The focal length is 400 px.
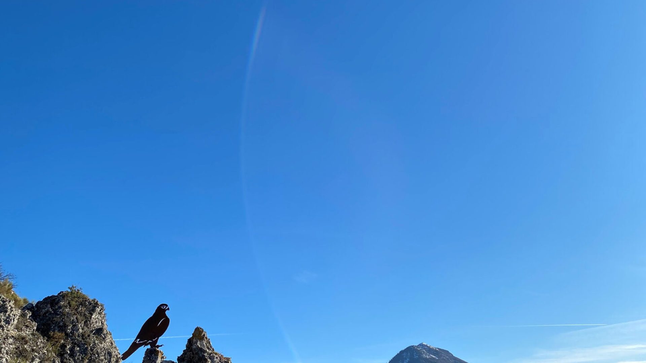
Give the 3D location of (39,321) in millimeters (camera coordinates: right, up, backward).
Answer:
(-15649, -7709, -21969)

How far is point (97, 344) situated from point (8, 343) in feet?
17.8

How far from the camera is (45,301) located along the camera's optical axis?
23.0 metres

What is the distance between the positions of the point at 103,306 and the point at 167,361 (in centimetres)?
536

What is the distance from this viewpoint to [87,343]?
22.9m

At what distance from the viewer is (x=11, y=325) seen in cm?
1895

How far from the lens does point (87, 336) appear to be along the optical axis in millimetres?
23141

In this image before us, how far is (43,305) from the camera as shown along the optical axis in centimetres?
2273

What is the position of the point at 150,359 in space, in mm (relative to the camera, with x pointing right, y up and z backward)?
(-10799, -11158, -25000)

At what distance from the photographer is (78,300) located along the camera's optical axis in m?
23.8

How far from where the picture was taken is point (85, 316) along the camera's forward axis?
926 inches

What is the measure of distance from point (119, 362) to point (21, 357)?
21.0ft

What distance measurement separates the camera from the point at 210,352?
2580 centimetres

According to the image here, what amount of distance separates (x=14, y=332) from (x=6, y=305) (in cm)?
141

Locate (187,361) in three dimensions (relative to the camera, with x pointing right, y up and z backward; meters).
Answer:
(-8.64, -11.46, -25.34)

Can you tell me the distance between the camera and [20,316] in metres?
20.6
